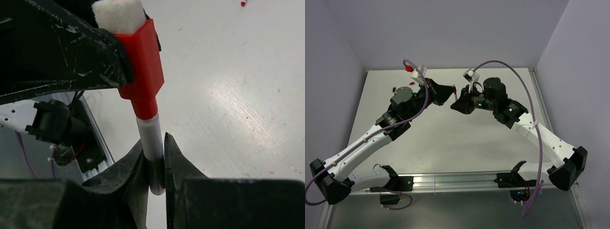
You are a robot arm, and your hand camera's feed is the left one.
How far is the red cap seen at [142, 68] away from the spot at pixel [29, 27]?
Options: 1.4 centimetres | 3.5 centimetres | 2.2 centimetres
3.5 centimetres
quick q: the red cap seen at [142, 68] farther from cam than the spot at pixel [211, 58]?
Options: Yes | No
No
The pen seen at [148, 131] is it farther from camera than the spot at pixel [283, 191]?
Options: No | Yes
Yes
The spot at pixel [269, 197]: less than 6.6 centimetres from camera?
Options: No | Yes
Yes
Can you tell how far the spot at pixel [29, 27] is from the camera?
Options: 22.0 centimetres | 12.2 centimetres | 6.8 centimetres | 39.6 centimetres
6.8 centimetres
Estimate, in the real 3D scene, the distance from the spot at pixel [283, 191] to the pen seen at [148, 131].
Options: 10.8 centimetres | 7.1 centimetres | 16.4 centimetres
7.1 centimetres
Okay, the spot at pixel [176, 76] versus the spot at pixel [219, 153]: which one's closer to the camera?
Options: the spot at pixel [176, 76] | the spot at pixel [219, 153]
the spot at pixel [219, 153]
